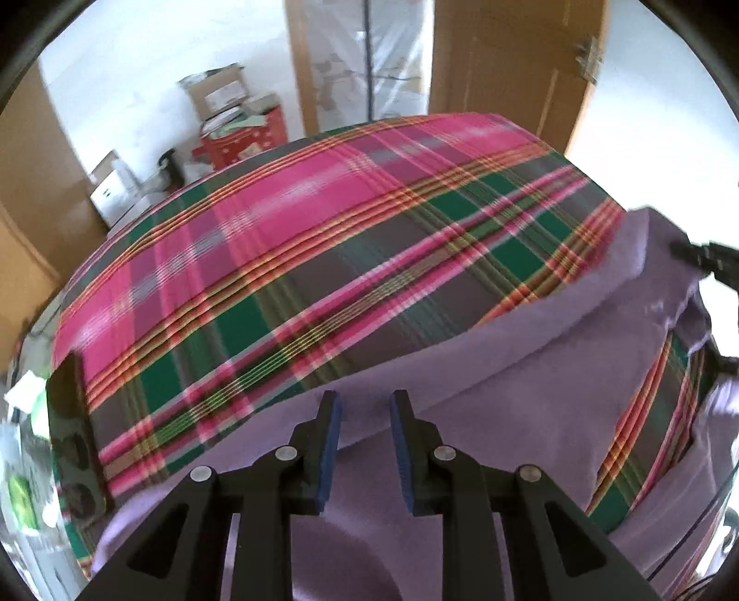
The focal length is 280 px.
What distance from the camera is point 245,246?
8.85 inches

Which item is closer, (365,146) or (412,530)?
(412,530)

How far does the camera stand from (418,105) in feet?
4.682

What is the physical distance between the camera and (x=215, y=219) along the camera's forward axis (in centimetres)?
24.8

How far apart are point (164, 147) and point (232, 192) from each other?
1030mm

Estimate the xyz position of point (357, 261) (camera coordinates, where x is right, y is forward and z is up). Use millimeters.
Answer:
(-6, 211, 47)

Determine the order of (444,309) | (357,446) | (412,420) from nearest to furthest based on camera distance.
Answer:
(412,420)
(357,446)
(444,309)

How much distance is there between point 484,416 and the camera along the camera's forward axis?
146 millimetres

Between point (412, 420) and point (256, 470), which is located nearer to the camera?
point (256, 470)

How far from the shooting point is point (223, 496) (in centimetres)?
6.4

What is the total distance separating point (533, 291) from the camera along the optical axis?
193 mm

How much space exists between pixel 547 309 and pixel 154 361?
293 millimetres

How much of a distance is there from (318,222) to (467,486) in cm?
22.5

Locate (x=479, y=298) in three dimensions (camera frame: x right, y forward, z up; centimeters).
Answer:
(8.2, 19.2, 1.9)

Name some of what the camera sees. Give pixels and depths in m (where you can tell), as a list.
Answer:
- dark phone (74, 439)
- purple fleece garment (508, 393): 0.152 m

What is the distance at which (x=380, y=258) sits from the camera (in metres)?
0.212

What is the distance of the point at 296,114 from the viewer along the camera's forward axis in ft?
3.171

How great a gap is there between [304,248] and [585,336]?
234 mm
